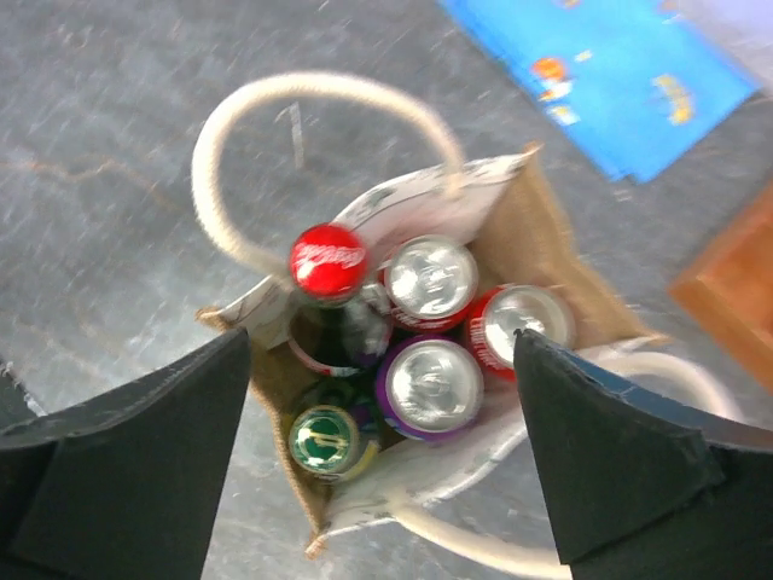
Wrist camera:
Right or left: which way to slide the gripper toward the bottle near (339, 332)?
left
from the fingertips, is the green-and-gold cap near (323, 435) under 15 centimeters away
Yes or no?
Yes
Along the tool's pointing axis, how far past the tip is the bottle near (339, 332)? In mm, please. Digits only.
53
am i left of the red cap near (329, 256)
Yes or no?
No
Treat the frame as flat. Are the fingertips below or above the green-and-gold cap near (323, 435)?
Above
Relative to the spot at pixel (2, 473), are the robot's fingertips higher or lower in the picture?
Higher
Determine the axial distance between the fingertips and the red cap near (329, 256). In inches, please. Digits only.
1.0
